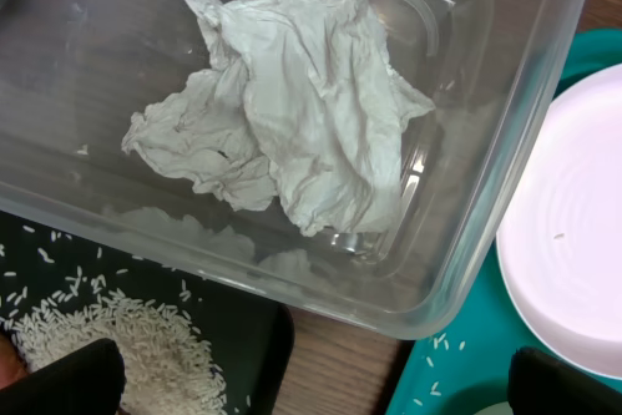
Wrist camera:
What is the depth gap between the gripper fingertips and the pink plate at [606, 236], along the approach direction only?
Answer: 6.0 in
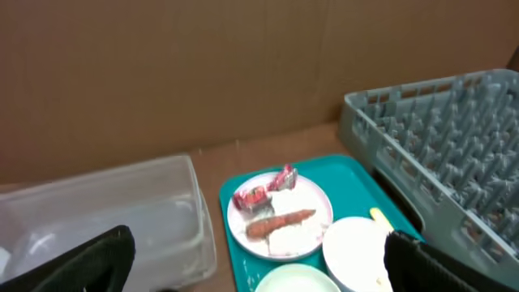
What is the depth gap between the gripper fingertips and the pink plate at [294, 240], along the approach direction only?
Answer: 9.7 in
